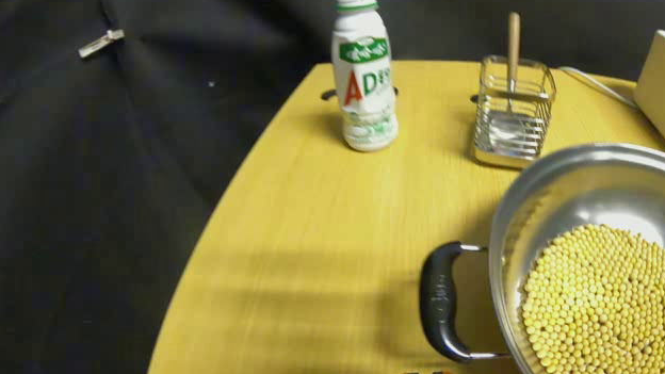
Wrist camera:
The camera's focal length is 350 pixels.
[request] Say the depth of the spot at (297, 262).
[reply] 29.0cm
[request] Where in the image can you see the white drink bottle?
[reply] (365, 75)
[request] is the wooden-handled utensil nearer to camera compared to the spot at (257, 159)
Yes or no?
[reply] yes
